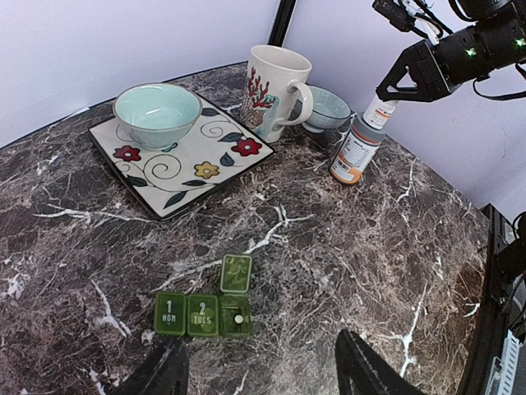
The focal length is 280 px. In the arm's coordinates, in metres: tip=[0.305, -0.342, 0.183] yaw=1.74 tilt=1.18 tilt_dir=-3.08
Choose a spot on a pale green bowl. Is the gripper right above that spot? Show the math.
Pale green bowl: pixel (158, 114)
Spot straight below the gripper: (214, 384)
Offset right in the image ≈ -0.117 m
Offset up in the image ≈ 0.320 m
Image right, in the arm's axes = (cos(yaw), sin(yaw)) = (cos(1.74), sin(1.74)) = (-0.168, 0.986)
Image up, in the arm's axes = (-sin(yaw), cos(yaw)) = (-0.986, -0.168)
Move = offset right × image right + offset up × image up = -0.117 × (-0.168, 0.986) + 0.320 × (-0.986, -0.168) = (-0.296, -0.169) m
Target = tip + move = (0.305, -0.342) + (-0.296, -0.169) = (0.009, -0.511) m
Distance to move = √((-0.296)² + (-0.169)²) = 0.341 m
Lined up (within 0.02 m)? 0.341 ≥ 0.02, so no
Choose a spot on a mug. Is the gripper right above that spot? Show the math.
Mug: pixel (278, 70)
Spot straight below the gripper: (214, 384)
Offset right in the image ≈ 0.035 m
Offset up in the image ≈ 0.338 m
Image right, in the arm's axes = (cos(yaw), sin(yaw)) = (cos(1.74), sin(1.74)) = (-0.168, 0.986)
Image up, in the arm's axes = (-sin(yaw), cos(yaw)) = (-0.986, -0.168)
Move = offset right × image right + offset up × image up = 0.035 × (-0.168, 0.986) + 0.338 × (-0.986, -0.168) = (-0.339, -0.022) m
Target = tip + move = (0.305, -0.342) + (-0.339, -0.022) = (-0.034, -0.364) m
Distance to move = √((-0.339)² + (-0.022)²) = 0.340 m
Lined up (within 0.02 m)? 0.340 ≥ 0.02, so no
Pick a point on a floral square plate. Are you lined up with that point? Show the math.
Floral square plate: pixel (173, 177)
Spot straight below the gripper: (214, 384)
Offset right in the image ≈ -0.074 m
Offset up in the image ≈ 0.234 m
Image right, in the arm's axes = (cos(yaw), sin(yaw)) = (cos(1.74), sin(1.74)) = (-0.168, 0.986)
Image up, in the arm's axes = (-sin(yaw), cos(yaw)) = (-0.986, -0.168)
Move = offset right × image right + offset up × image up = -0.074 × (-0.168, 0.986) + 0.234 × (-0.986, -0.168) = (-0.218, -0.112) m
Target = tip + move = (0.305, -0.342) + (-0.218, -0.112) = (0.087, -0.454) m
Distance to move = √((-0.218)² + (-0.112)²) = 0.245 m
Lined up (within 0.02 m)? 0.245 ≥ 0.02, so no
